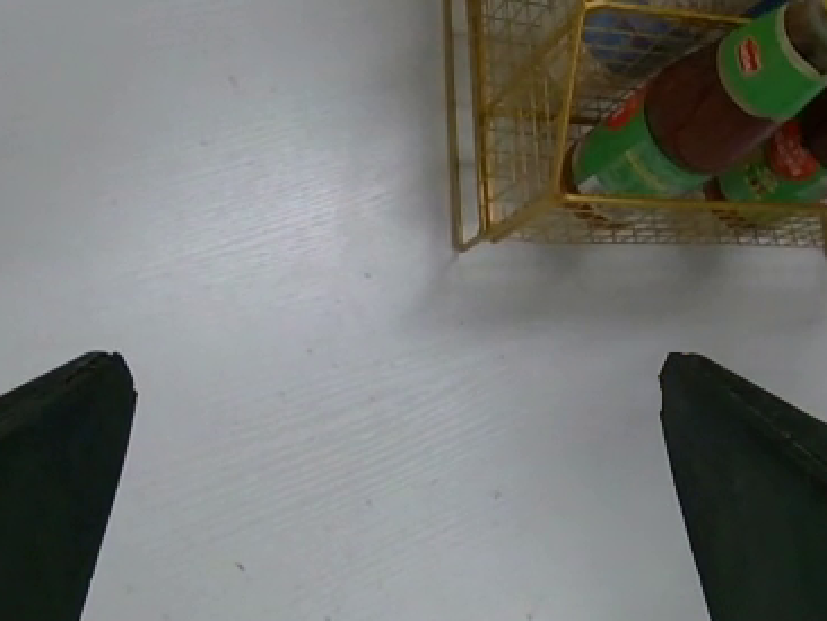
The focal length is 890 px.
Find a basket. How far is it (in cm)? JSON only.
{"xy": [455, 59], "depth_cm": 50.4}
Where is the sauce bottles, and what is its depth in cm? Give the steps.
Pixel: (751, 77)
Opposite edges: (710, 46), (775, 131)
Apparent size = sqrt((775 - 710)^2 + (131 - 46)^2) = 107 px
Actual size: about 4.2 cm
Depth = focal length * actual size / apparent size = 890 * 4.2 / 107 = 34.9 cm
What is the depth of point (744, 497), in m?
0.11
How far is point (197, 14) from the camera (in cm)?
46.1
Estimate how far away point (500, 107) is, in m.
0.46
